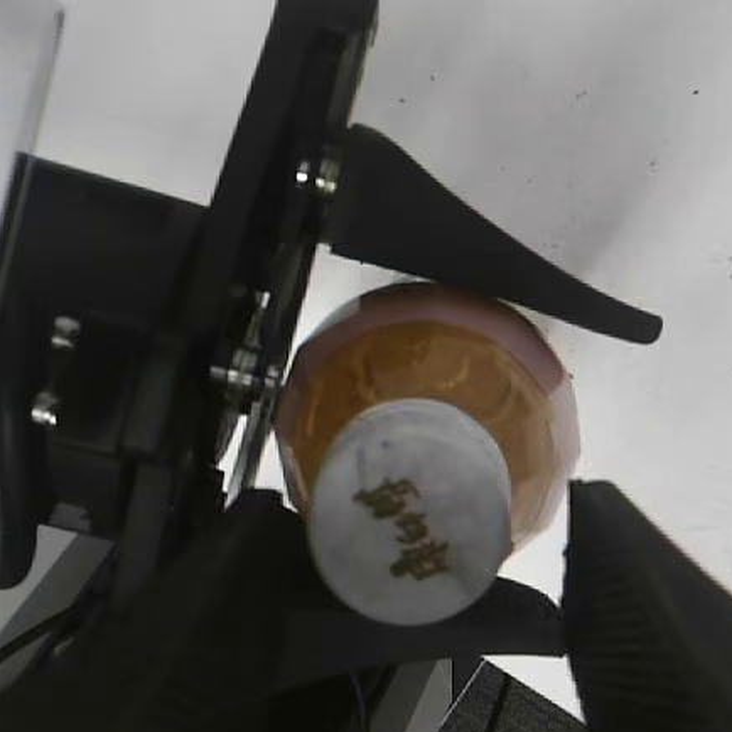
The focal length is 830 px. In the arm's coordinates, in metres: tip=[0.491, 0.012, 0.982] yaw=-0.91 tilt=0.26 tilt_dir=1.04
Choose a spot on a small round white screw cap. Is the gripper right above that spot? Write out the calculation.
Small round white screw cap: at (409, 511)
Going straight down, the gripper lands at: (426, 547)
Error right in the picture ≈ -0.002 m
Error up in the picture ≈ 0.008 m
Picture right, in the arm's axes = (cos(yaw), sin(yaw)) = (cos(-0.91), sin(-0.91)) = (0.614, -0.790)
Picture up, in the arm's axes = (-sin(yaw), cos(yaw)) = (0.790, 0.614)
Move = error right × picture right + error up × picture up = -0.002 × (0.614, -0.790) + 0.008 × (0.790, 0.614) = (0.005, 0.006) m
Goal = tip + move = (0.491, 0.012) + (0.005, 0.006) = (0.496, 0.018) m
Length of the move = √(0.005² + 0.006²) = 0.008 m
Lined up (within 0.02 m)? 0.008 < 0.02, so yes
